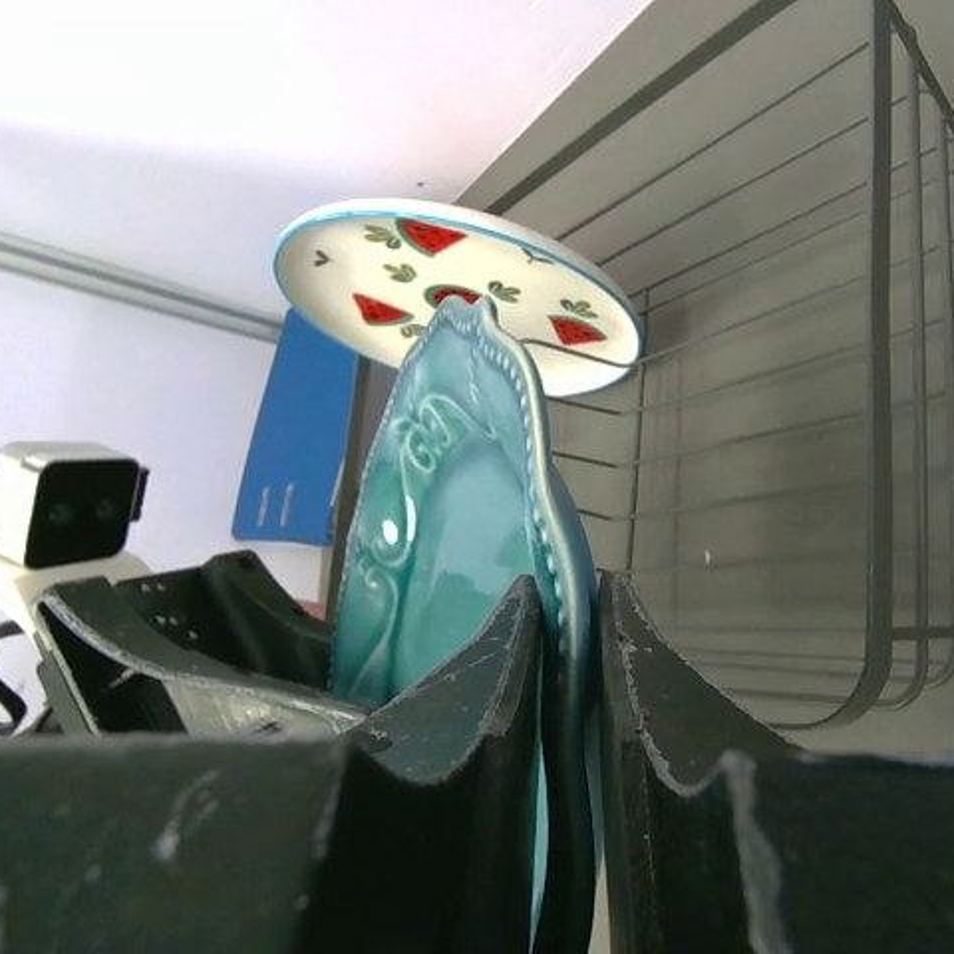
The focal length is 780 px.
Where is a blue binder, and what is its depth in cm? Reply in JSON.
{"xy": [289, 481], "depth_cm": 77.2}
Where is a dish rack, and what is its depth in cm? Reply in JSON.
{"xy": [780, 472], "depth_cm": 38.0}
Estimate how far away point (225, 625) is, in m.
0.292
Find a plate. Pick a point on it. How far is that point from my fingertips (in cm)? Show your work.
Where the fingertips would meet: pixel (572, 589), depth: about 14.9 cm
Plate: pixel (364, 267), depth: about 43.0 cm
Ahead = object depth - fingertip depth = 43.0 - 14.9 = 28.1 cm
Right of the fingertips: about -12.2 cm
Down from the fingertips: about -14.0 cm
Straight-line distance = sqrt(ahead^2 + right^2 + down^2) = sqrt(28.1^2 + (-12.2)^2 + (-14.0)^2) = 33.7 cm
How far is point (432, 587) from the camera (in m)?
0.233
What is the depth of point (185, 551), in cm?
87.3
